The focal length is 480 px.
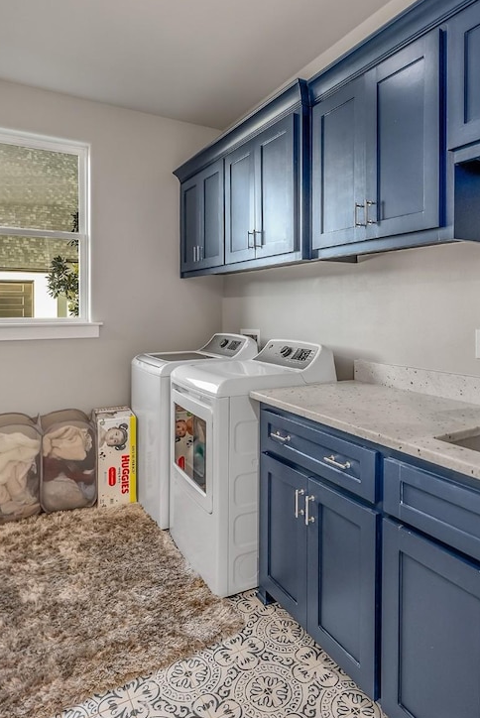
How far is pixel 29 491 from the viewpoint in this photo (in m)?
3.10

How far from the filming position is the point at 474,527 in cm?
118

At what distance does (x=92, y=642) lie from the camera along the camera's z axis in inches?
77.7

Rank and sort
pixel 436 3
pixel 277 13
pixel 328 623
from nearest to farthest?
1. pixel 436 3
2. pixel 328 623
3. pixel 277 13

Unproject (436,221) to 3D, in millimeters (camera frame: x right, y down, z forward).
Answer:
(661, -462, 1551)

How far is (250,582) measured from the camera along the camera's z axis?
2251 millimetres

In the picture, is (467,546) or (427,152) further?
(427,152)

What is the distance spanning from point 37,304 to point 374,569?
2.68 meters

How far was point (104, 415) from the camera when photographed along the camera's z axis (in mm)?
3257

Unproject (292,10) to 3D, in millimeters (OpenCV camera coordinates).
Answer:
(246, -1651, 2141)

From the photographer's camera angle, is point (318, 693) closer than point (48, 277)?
Yes

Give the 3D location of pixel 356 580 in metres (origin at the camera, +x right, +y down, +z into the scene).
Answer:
(0.38, 0.71, 1.59)

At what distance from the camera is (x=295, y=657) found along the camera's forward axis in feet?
6.11

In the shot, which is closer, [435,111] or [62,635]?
[435,111]

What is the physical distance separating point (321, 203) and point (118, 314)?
1852 mm

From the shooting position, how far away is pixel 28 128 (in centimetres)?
303

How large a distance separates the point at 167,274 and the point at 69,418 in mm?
1226

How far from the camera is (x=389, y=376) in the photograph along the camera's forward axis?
227cm

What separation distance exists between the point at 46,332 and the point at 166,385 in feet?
3.37

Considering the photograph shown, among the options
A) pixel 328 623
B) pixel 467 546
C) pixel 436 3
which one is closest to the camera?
pixel 467 546

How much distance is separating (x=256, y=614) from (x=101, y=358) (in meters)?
1.98

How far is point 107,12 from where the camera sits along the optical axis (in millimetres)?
2177

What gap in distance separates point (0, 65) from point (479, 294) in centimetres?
290
